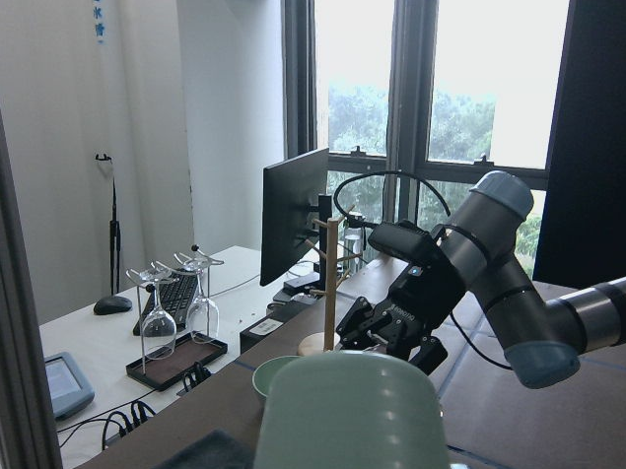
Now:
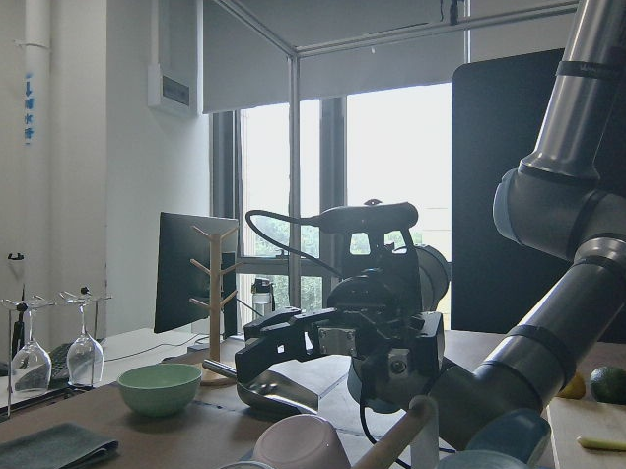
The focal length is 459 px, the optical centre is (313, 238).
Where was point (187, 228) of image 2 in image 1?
[287, 177]
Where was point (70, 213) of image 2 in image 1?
[150, 116]
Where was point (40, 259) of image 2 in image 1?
[127, 162]
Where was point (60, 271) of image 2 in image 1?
[146, 174]
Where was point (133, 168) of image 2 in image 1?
[208, 65]
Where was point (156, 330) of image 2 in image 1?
[261, 283]
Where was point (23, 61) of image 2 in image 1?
out of view
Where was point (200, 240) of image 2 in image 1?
[298, 186]
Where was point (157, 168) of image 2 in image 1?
[230, 62]
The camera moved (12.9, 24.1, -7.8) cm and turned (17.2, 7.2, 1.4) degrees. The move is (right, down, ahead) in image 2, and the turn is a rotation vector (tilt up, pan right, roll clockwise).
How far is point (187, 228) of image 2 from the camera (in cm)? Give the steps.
Match in image 1: (287, 177)
Lens distortion: small
Without the rotation = (287, 177) rotated by (-17.2, -7.2, -1.4) degrees = (228, 318)
Shift in y = 318 - 228 = 90 px
Pixels from centre = 318 - 238 = 80 px
Depth = (focal length × move down - pixels from centre × move ahead) / shift = (459 × 24.1 - 80 × (-7.8)) / 90 = (11061.9 - (-624)) / 90 = 11685.9 / 90 = 129.8 cm
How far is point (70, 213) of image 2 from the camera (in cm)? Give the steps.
Match in image 1: (150, 116)
Lens distortion: small
Without the rotation = (150, 116) rotated by (-17.2, -7.2, -1.4) degrees = (87, 259)
Shift in y = 259 - 213 = 46 px
Pixels from centre = 259 - 238 = 21 px
Depth = (focal length × move down - pixels from centre × move ahead) / shift = (459 × 24.1 - 21 × (-7.8)) / 46 = (11061.9 - (-163.8)) / 46 = 11225.7 / 46 = 244.0 cm
